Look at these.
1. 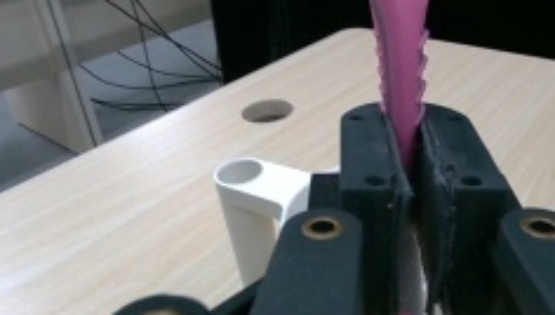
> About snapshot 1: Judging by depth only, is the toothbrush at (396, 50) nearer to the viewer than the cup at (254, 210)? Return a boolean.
true
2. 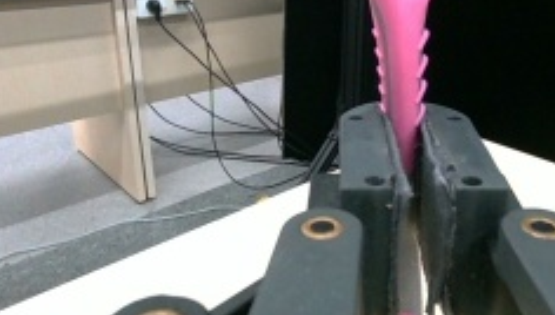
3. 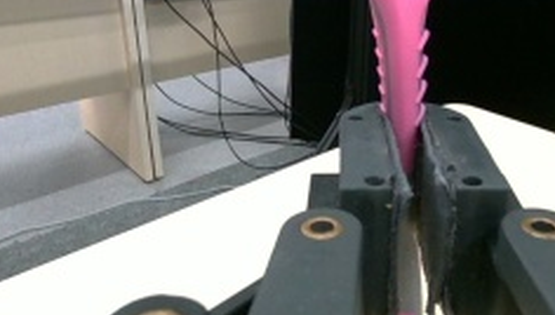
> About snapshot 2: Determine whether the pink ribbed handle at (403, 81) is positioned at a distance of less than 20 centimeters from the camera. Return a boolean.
true
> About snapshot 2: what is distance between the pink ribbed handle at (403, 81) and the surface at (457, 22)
It's about 121.3 centimeters.
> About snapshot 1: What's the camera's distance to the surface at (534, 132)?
The camera is 39.9 centimeters from the surface at (534, 132).
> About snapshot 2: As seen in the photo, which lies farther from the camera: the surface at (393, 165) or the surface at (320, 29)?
The more distant is the surface at (320, 29).
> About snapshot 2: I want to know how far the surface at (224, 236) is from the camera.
Approximately 41.4 centimeters.
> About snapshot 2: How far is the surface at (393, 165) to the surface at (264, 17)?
Roughly 161.7 centimeters.
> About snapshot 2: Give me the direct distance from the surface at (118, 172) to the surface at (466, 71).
The distance is about 113.8 centimeters.
